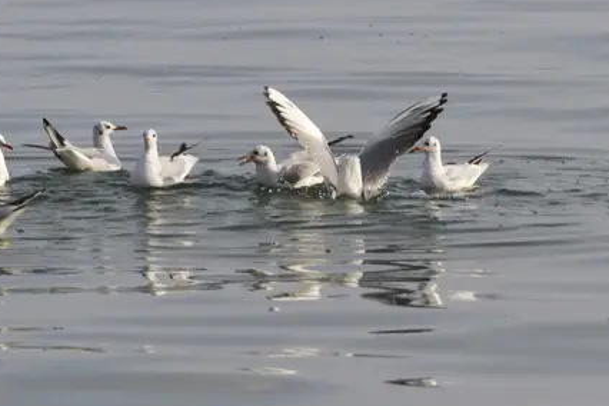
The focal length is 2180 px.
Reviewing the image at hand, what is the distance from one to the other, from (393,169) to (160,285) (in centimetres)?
594

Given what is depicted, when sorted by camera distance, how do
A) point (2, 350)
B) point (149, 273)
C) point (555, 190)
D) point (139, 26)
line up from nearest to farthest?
1. point (2, 350)
2. point (149, 273)
3. point (555, 190)
4. point (139, 26)

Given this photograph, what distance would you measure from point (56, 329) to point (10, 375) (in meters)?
1.16

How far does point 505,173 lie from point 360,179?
1.40 meters

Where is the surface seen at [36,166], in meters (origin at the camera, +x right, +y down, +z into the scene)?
(-2.42, -0.33, 19.70)

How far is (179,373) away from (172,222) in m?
4.92

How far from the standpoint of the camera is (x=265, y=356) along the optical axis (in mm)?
12072

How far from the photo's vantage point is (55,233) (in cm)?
1591

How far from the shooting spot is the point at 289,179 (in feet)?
59.9

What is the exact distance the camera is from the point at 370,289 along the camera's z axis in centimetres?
1387

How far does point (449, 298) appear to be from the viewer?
44.4 ft

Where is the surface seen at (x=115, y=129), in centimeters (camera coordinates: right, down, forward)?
(-170, -66, 1953)

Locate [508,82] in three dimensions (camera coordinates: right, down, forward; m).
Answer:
(2.13, -1.26, 22.88)

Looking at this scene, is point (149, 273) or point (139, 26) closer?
point (149, 273)

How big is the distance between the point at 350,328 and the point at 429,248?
2610 millimetres

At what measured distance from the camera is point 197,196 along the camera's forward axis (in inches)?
704

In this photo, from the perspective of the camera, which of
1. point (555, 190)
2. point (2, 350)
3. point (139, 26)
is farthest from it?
point (139, 26)

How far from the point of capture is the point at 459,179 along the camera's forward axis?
17.7 meters

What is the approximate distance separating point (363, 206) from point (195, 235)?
1882mm

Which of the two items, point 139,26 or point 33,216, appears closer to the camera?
point 33,216

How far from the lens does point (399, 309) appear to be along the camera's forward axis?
43.4 ft

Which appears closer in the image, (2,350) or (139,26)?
(2,350)

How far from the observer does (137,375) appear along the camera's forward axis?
457 inches
